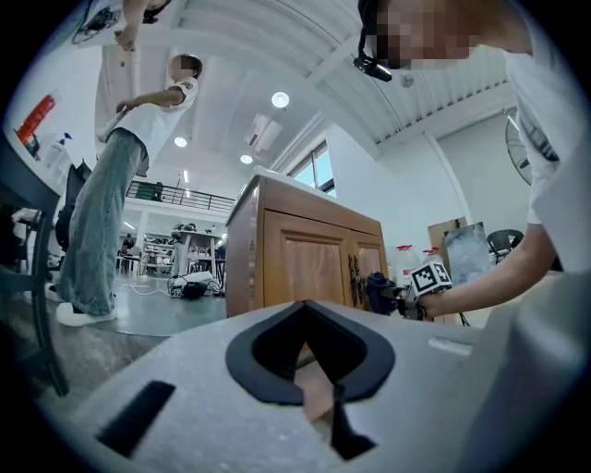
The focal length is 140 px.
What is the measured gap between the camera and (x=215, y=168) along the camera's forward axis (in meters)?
5.894

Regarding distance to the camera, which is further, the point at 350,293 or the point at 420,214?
the point at 420,214

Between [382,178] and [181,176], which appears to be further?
[181,176]

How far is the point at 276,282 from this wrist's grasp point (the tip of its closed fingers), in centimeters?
14.2

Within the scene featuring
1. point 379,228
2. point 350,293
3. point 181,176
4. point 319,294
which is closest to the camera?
point 319,294

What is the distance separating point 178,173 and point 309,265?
7907 millimetres

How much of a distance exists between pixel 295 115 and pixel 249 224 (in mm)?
5799

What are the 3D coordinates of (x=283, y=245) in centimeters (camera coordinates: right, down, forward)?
(-2.9, 2.1, 26.8)

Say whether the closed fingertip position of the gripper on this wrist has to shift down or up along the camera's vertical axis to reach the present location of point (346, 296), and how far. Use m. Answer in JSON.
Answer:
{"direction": "down", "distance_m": 0.112}

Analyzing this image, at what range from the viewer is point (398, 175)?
2.193m

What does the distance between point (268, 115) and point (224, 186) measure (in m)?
3.865

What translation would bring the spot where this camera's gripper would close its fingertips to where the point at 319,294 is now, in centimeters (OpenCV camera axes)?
(3.9, 8.1, 18.6)

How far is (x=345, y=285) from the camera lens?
1.144ft

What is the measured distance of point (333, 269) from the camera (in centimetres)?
34.0

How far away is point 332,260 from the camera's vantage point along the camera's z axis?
34.6 centimetres

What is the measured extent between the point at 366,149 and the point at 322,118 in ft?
8.381

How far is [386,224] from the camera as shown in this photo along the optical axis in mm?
2334

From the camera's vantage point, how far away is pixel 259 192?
0.257m

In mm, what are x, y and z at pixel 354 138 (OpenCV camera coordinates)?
(987, -1725, 2106)

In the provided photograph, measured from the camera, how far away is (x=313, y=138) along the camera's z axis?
4.328 metres

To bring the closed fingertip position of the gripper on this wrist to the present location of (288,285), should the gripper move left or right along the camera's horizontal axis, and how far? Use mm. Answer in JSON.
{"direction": "left", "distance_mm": 28}

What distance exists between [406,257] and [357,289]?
1367 mm

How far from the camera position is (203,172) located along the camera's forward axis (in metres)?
5.561

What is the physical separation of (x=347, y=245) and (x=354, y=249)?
0.111 ft

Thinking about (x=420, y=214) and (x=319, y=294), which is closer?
(x=319, y=294)

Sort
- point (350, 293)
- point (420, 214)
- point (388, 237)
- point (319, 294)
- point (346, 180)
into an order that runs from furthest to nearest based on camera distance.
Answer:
point (346, 180) > point (388, 237) > point (420, 214) > point (350, 293) > point (319, 294)

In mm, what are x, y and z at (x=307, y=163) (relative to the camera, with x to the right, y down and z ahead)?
(324, -2862, 5216)
